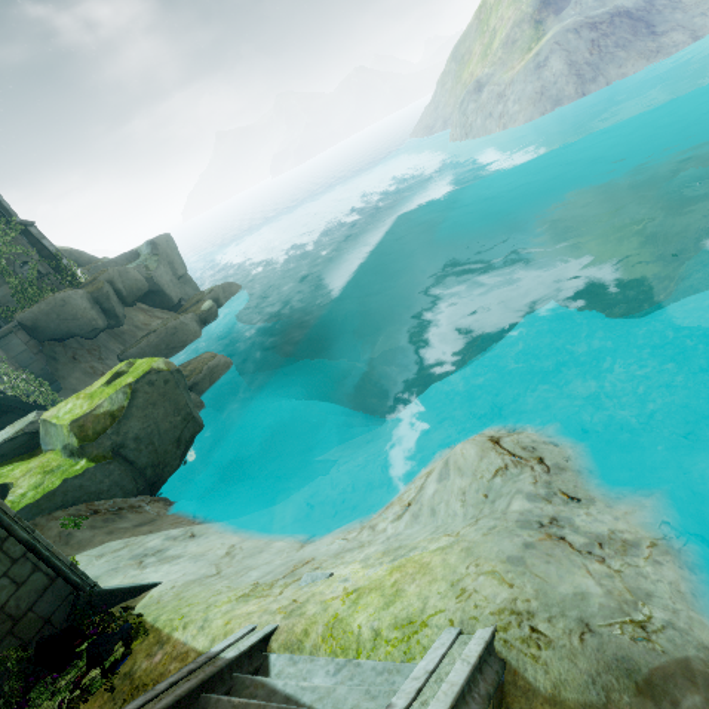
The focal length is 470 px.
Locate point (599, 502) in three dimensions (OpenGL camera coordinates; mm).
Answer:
(3317, -1970, -6219)

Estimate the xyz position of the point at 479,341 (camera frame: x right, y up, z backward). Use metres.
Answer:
(5.38, 0.58, -19.72)

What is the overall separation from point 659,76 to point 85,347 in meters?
37.5

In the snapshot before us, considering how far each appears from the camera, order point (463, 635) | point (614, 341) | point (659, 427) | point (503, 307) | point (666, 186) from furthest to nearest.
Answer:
1. point (503, 307)
2. point (666, 186)
3. point (614, 341)
4. point (659, 427)
5. point (463, 635)

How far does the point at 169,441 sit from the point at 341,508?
5.76 m

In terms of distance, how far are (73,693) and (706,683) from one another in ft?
22.3

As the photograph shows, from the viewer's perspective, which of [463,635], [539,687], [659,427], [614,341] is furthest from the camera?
[614,341]

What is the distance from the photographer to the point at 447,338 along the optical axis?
2668cm

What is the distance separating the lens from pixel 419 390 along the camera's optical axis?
2376 centimetres

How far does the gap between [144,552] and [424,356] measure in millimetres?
18880

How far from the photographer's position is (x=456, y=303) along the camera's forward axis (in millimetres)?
32123

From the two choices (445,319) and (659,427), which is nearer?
(659,427)

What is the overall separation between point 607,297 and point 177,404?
21.7m

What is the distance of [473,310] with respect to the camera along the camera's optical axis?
3087cm

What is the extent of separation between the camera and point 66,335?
2450 centimetres

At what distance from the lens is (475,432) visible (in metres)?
8.93

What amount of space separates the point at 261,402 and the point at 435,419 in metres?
9.48

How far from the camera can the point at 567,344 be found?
397 inches

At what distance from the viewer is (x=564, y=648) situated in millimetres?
4046

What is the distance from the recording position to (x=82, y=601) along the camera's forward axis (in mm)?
7344

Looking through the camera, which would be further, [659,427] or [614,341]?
[614,341]

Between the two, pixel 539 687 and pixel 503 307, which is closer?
pixel 539 687

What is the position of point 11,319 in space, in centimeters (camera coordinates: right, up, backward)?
(-1621, 179, -2435)
